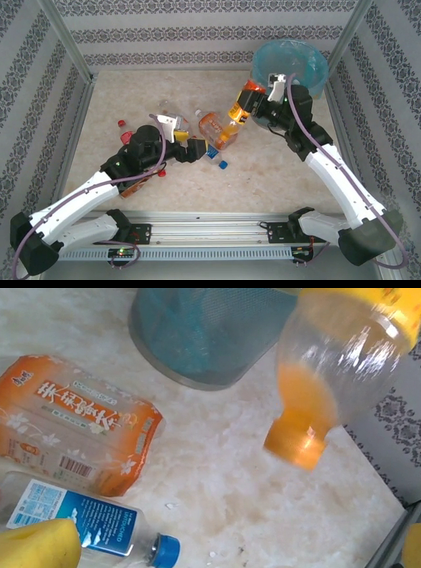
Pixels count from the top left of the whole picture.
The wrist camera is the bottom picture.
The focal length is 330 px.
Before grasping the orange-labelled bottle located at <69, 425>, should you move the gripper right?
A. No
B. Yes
A
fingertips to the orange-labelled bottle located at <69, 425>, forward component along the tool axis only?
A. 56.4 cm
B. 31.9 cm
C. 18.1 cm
C
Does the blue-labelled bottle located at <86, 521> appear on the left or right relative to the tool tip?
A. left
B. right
A
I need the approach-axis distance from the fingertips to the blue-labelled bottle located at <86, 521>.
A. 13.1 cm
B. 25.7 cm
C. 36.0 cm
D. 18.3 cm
A
